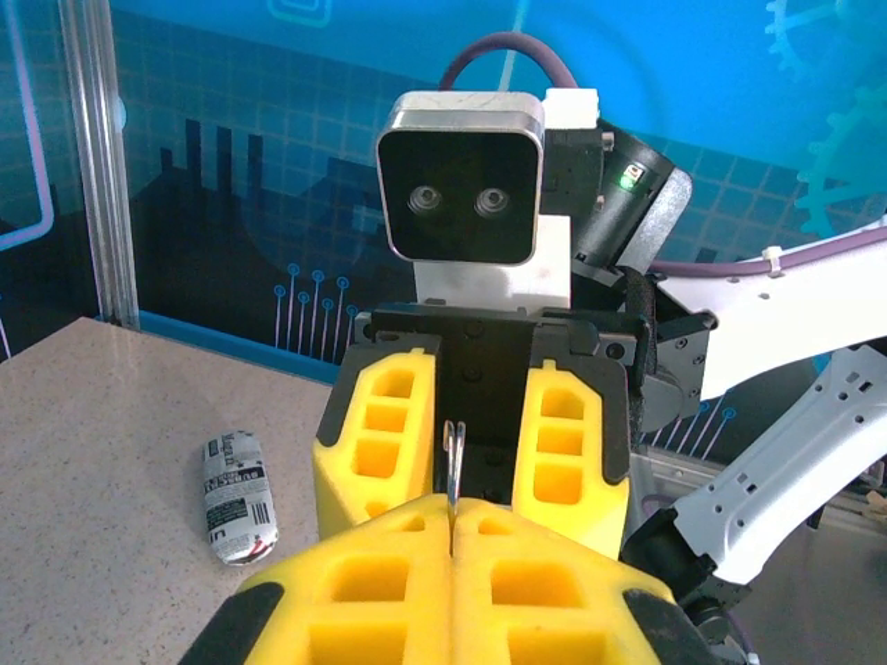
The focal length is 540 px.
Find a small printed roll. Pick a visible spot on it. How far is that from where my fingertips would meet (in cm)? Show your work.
Where the fingertips would meet: pixel (450, 529), depth ≈ 9.3 cm
Small printed roll: pixel (239, 496), depth ≈ 51.7 cm
Ahead = object depth - fingertip depth = 51.7 - 9.3 = 42.4 cm
Right of the fingertips ≈ -19.8 cm
Down from the fingertips ≈ 12.5 cm
Total distance = sqrt(ahead^2 + right^2 + down^2) = sqrt(42.4^2 + (-19.8)^2 + 12.5^2) = 48.4 cm
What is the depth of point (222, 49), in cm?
63.4
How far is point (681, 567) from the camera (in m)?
0.423
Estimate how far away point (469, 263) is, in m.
0.161
